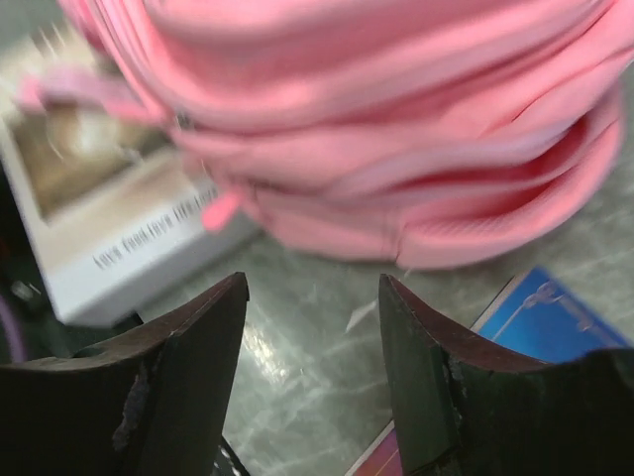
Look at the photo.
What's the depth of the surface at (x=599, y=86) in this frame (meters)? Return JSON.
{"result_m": 0.168}
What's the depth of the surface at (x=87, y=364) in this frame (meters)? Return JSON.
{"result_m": 0.065}
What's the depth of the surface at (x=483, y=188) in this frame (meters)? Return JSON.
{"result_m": 0.170}
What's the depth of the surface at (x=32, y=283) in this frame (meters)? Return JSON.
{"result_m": 0.281}
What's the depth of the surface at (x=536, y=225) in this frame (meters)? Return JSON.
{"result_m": 0.181}
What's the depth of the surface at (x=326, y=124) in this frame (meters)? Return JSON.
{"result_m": 0.164}
